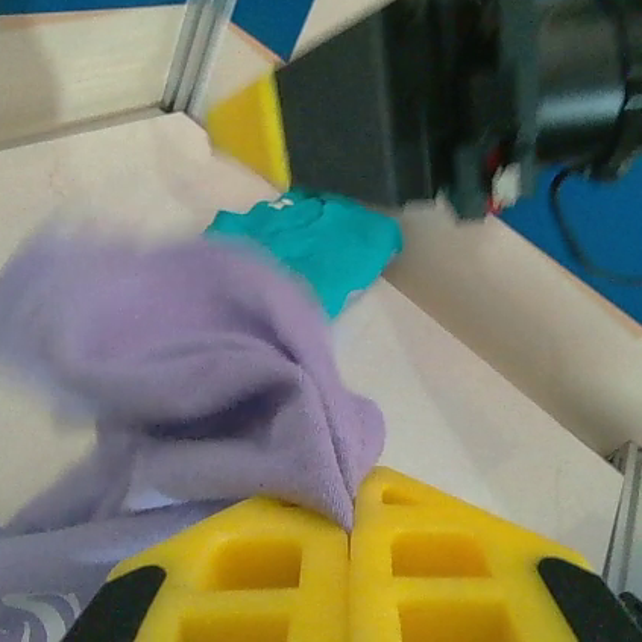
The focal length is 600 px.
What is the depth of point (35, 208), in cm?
56.2
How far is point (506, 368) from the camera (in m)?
0.75
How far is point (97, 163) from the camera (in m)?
0.65
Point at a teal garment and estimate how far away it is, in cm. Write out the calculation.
Location: (333, 240)
Edge pixels: (264, 202), (377, 278)
Apparent span = sqrt((377 - 264)**2 + (278 - 202)**2) = 136 px
True span ~ 15.1 cm
Distance = focal length * true span / apparent span = 600 * 15.1 / 136 = 66.6 cm
